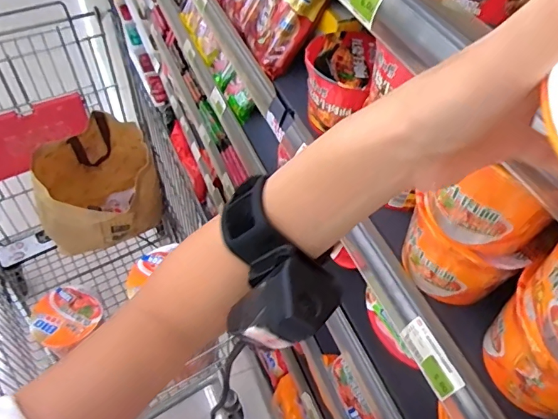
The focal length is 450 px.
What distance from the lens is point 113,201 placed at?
1253 millimetres

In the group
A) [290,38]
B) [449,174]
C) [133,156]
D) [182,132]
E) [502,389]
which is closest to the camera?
[449,174]

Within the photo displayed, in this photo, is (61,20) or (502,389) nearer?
(502,389)

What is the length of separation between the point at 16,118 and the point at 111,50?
27.5 centimetres

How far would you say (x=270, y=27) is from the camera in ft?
2.377

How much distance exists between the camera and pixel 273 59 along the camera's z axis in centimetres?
73.3

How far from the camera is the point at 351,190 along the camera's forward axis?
21.1cm

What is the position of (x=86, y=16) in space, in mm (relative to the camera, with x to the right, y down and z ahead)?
(-445, -445, 1044)

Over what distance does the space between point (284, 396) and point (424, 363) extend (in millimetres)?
758

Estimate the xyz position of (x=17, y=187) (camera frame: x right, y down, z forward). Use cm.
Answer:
(-66.3, -5.5, 114.5)

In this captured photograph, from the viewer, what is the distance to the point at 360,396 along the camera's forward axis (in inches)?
31.59

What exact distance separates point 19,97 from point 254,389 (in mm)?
1021

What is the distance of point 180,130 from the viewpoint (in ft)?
5.480

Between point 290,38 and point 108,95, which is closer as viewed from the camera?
point 290,38

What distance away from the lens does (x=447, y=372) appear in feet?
1.513

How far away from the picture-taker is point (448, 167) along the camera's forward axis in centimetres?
19.7

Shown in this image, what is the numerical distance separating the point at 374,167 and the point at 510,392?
35.0 centimetres

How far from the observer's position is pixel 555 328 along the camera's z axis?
1.103 feet

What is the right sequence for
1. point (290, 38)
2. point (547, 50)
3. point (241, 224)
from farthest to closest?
point (290, 38) > point (241, 224) > point (547, 50)

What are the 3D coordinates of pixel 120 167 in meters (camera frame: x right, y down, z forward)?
(-0.425, -0.114, 1.215)

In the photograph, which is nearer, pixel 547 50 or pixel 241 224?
pixel 547 50

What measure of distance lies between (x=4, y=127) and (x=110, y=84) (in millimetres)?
264

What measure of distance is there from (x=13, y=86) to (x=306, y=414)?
103.3 centimetres
